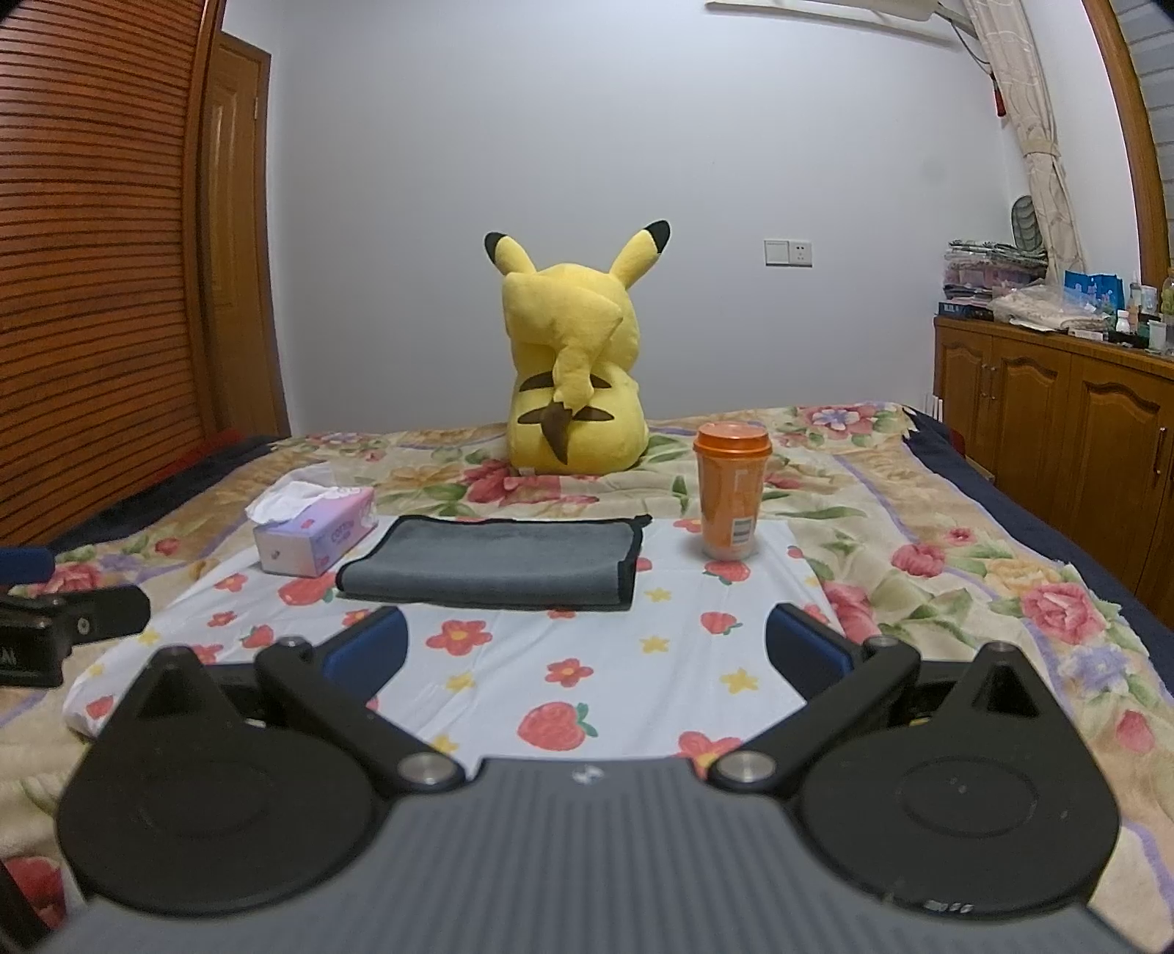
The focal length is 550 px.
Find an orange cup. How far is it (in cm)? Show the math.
Position in the image: (731, 448)
Edge pixels: (700, 490), (761, 490)
Apparent span = 761 − 700 = 61 px
True span ≈ 6.3 cm
Depth = focal length × true span ÷ apparent span = 550 × 6.3 ÷ 61 = 56.8 cm
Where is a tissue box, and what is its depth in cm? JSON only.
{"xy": [303, 544], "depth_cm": 53.4}
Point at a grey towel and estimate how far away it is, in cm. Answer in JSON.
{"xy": [486, 564], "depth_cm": 53.7}
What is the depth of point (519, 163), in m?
1.634
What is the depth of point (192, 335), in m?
0.887
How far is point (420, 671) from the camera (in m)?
0.397
